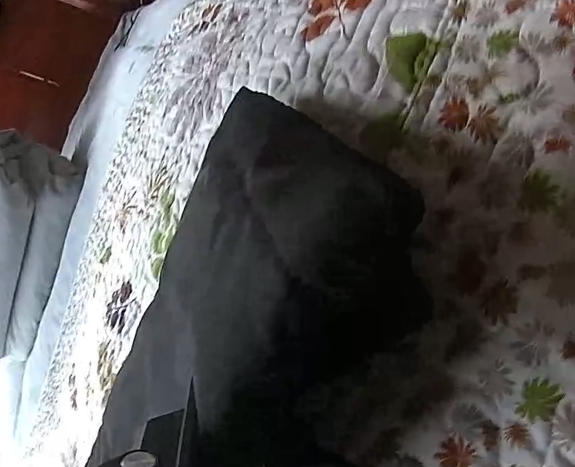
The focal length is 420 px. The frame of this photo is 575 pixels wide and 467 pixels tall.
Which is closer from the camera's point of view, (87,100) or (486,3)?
(486,3)

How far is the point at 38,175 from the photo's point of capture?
94.0 centimetres

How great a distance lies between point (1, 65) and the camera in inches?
56.13

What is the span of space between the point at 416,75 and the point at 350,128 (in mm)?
39

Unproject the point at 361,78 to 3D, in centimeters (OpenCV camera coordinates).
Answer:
(3.6, -7.2, 18.7)

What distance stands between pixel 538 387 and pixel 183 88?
429 mm

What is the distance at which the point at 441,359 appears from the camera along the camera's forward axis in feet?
0.414

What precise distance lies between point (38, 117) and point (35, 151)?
0.623 metres

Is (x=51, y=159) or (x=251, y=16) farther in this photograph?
(x=51, y=159)

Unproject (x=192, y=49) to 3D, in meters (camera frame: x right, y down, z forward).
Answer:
(-0.105, -0.219, 0.456)

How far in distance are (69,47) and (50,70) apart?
0.427ft

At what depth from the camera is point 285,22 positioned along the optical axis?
0.271m

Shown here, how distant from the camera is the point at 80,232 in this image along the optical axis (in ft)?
2.535

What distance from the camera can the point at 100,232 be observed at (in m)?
0.603

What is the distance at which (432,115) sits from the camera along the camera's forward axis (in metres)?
0.150

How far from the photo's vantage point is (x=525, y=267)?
4.33 inches

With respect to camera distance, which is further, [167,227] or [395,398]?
[167,227]

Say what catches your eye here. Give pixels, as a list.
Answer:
- pants (294, 230)
